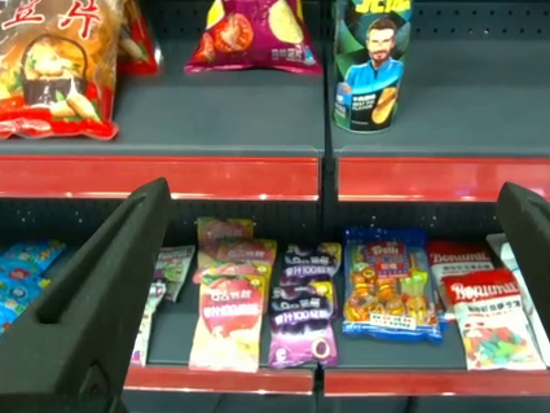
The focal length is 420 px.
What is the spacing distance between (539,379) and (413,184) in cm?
48.9

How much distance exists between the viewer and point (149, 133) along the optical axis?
429 mm

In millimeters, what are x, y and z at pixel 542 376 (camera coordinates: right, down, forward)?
(425, 269, 642)

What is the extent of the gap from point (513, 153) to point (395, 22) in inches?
6.28

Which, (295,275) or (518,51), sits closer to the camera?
(518,51)

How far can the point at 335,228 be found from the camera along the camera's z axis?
85.1 centimetres

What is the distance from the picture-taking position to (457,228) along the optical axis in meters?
0.849

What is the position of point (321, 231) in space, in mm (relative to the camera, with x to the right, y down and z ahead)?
(95, 50, 854)

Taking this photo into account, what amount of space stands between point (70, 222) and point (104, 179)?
61.5cm

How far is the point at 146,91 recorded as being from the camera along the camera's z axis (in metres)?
0.515

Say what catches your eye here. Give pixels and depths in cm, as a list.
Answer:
- shelf (215, 117): 45.4 cm

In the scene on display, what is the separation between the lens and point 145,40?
55.1cm

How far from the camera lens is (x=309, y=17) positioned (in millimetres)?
594

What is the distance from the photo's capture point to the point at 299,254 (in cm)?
81.6

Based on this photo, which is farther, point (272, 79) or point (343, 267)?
point (343, 267)

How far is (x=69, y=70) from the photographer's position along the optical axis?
0.430 m

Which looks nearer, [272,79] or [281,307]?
[272,79]

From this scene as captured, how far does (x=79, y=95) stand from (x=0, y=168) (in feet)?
0.347
